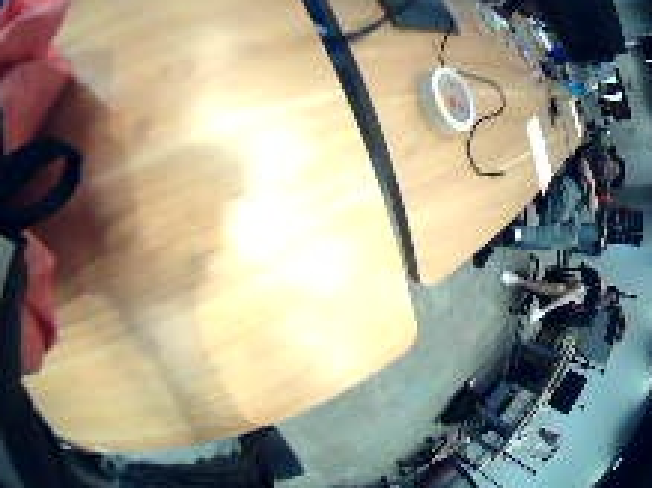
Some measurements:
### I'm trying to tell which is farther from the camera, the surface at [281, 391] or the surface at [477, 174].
surface at [477, 174]

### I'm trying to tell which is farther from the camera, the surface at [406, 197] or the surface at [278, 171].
surface at [406, 197]

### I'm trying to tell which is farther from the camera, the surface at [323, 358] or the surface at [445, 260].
surface at [445, 260]

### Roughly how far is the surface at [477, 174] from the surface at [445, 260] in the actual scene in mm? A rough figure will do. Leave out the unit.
179

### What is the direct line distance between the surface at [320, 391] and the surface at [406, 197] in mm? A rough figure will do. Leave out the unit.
275

